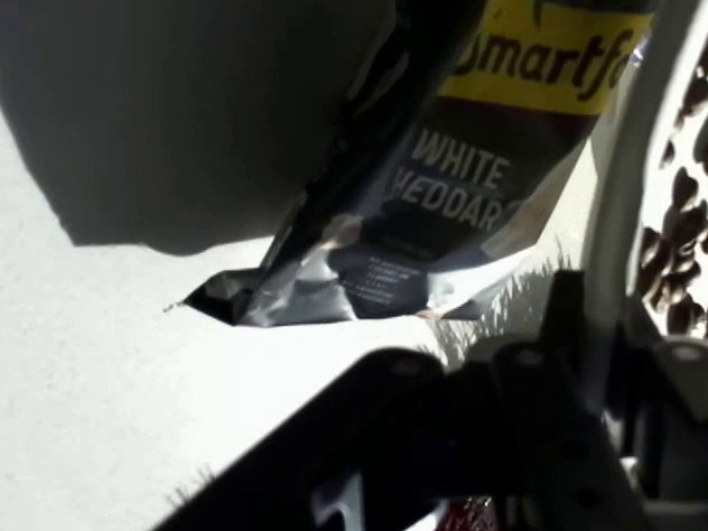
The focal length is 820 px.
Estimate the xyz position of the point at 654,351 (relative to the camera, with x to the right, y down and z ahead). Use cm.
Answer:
(4.8, 1.4, 12.8)

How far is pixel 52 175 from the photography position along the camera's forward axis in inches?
7.32

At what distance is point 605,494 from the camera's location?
3.49 inches

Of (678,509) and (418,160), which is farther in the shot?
(418,160)

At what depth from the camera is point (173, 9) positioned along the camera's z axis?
0.189 metres

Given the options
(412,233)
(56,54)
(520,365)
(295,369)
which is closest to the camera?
(520,365)

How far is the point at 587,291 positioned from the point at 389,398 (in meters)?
0.052

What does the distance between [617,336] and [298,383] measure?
15.2cm

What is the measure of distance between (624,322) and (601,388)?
0.088 ft

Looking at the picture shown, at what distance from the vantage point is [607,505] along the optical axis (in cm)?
8.7

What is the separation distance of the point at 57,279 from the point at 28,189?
0.024 metres

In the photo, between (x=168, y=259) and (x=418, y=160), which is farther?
(x=168, y=259)

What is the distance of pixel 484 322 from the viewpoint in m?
0.343

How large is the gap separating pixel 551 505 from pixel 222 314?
0.411ft

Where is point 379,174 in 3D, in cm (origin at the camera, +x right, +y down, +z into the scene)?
(0.6, -2.1, 18.8)

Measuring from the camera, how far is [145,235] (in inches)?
8.21

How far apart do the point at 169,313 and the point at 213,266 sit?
0.017m

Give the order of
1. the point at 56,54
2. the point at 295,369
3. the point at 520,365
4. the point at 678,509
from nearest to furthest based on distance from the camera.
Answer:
the point at 678,509 < the point at 520,365 < the point at 56,54 < the point at 295,369

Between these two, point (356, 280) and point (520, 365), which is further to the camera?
point (356, 280)

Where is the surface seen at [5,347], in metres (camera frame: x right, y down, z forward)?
(-0.078, 0.018, 0.196)

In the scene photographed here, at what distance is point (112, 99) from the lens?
0.616ft

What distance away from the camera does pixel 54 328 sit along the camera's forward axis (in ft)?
0.664

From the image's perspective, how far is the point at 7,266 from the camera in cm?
18.7
